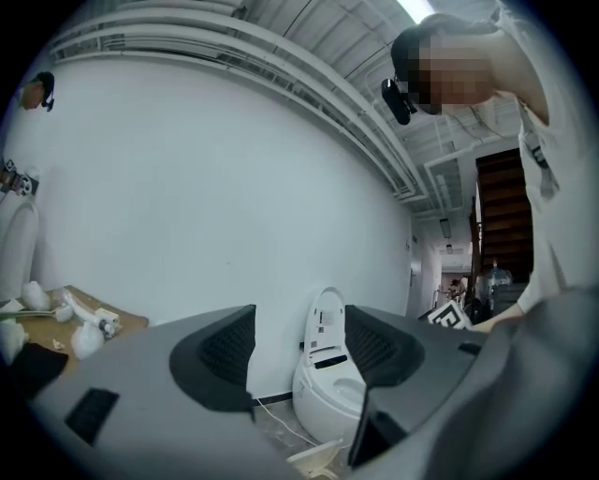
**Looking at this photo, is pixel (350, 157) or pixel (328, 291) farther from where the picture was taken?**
pixel (350, 157)

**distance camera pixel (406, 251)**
6.9 feet

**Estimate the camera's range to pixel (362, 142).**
4.6 feet

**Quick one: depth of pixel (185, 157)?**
2.0 feet

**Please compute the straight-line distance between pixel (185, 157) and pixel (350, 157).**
5.2 feet

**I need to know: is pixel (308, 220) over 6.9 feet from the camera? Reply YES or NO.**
NO

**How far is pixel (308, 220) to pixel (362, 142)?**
4.1 feet

